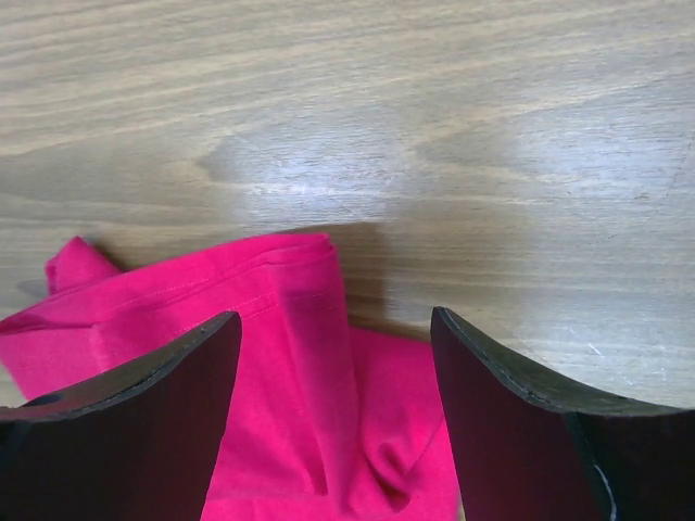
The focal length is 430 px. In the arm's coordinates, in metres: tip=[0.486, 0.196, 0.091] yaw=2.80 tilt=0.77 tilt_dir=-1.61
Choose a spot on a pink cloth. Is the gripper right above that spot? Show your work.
Pink cloth: pixel (337, 434)
Where the gripper would land: (372, 286)
Gap right in the image ≈ -0.009 m
Gap up in the image ≈ -0.059 m
Image right, in the arm's axes = (cos(yaw), sin(yaw)) = (cos(2.80), sin(2.80)) = (-0.942, 0.335)
Image up, in the arm's axes = (-sin(yaw), cos(yaw)) = (-0.335, -0.942)
Move = gap right * image right + gap up * image up = -0.009 * (-0.942, 0.335) + (-0.059) * (-0.335, -0.942) = (0.028, 0.053) m
Goal = tip + move = (0.486, 0.196) + (0.028, 0.053) = (0.514, 0.249) m
Distance to move = sqrt(0.028^2 + 0.053^2) = 0.060 m
Lined up (within 0.02 m)? 0.060 >= 0.02, so no
